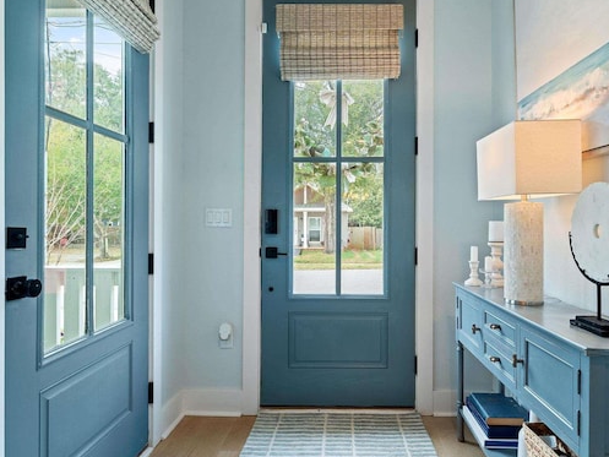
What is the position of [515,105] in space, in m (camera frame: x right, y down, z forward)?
(1.10, -0.64, 2.29)

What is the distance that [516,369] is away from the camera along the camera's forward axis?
4.90ft

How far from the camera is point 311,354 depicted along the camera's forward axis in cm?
273

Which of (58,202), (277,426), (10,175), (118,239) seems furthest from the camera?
(277,426)

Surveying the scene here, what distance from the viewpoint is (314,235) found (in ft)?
8.93

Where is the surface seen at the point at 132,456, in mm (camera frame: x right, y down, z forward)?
(-786, 1050, 2133)

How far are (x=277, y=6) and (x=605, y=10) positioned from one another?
1.78 meters

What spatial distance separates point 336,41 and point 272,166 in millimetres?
827

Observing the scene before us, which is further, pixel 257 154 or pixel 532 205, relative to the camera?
pixel 257 154

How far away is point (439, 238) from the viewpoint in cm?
264

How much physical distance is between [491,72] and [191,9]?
1.83 meters

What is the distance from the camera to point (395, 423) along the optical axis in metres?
2.49

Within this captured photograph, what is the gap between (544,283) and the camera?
1958 mm

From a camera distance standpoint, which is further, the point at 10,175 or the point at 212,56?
the point at 212,56

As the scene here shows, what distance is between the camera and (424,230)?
2.63 metres

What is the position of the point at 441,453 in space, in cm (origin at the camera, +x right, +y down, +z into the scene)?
(68, 111, 217)

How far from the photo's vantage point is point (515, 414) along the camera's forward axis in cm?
195

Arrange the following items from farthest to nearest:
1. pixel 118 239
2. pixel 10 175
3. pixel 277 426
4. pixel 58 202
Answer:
pixel 277 426
pixel 118 239
pixel 58 202
pixel 10 175

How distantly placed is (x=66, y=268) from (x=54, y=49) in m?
0.76

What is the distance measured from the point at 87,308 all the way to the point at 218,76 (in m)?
1.57

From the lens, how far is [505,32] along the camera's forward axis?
7.95ft

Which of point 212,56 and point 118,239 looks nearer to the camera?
point 118,239

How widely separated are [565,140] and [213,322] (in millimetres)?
2088
